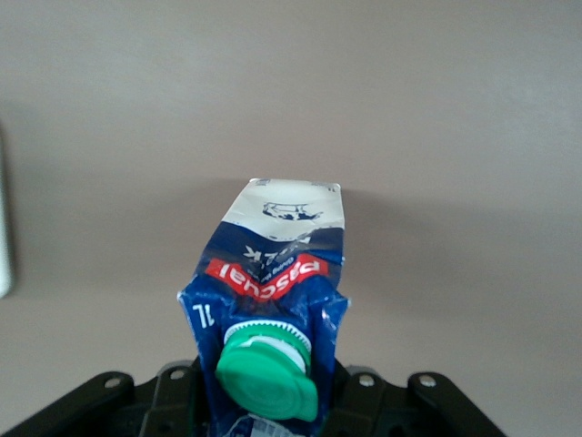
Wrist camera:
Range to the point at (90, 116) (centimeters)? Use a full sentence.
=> The camera is separated from the point at (90, 116) by 35.4 cm.
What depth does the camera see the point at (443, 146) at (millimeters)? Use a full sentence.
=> The range from the camera to the point at (443, 146) is 354 mm.
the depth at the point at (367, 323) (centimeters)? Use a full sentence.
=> In this image, the depth of the point at (367, 323) is roughly 40.6 cm.
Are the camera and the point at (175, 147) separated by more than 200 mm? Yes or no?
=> Yes
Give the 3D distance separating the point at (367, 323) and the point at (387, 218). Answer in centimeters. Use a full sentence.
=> Between the point at (367, 323) and the point at (387, 218), the distance is 12.6 cm.
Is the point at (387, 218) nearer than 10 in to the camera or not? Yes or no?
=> No
